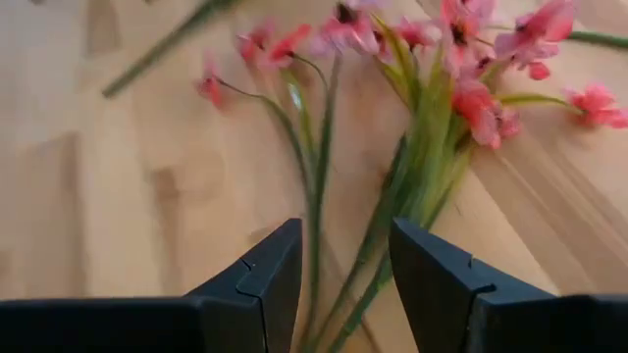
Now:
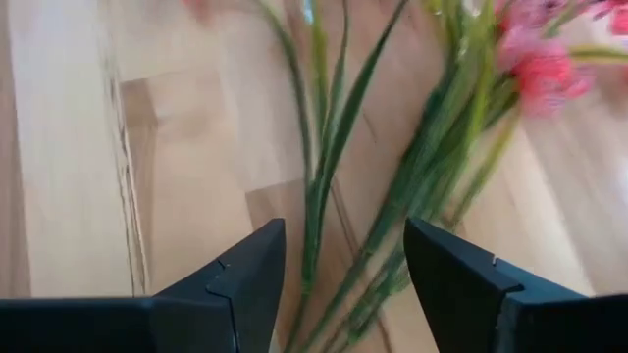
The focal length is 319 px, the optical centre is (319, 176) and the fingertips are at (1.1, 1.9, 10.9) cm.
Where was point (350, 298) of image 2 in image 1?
[343, 313]
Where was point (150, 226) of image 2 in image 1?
[177, 273]
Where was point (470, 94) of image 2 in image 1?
[432, 130]
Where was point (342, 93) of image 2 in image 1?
[328, 146]
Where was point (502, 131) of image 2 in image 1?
[460, 164]
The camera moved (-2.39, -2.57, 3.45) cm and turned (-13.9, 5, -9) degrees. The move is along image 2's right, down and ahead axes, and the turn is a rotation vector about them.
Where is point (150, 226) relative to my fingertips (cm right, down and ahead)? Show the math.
Match in image 1: (177, 273)
Lens distortion: small
With the camera's turn undone = (177, 273) rotated by (13.9, -5, 9) degrees = (140, 170)
Parallax in y = 170 - 226 = -56 px
Pixels from centre = 170 - 176 = -6 px
Depth = (focal length × move down - pixels from centre × move ahead) / parallax = (319 × (-2.57) - (-6) × 3.45) / (-56) = (-819.83 - (-20.7)) / (-56) = -799.13 / (-56) = 14.3 cm
Right of the camera = (x - centre x) × depth / focal length = (150 - 319) × 14.3 / 319 = -7.6 cm
Down from the camera = (y - centre y) × depth / focal length = (226 - 176) × 14.3 / 319 = 2.2 cm
From the fingertips = (right, down, depth) - fingertips = (-7.6, 2.2, 14.3) - (1.1, 1.9, 10.9) = (-8.7, 0.3, 3.4) cm
If I closed now, would that point be between the fingertips? no
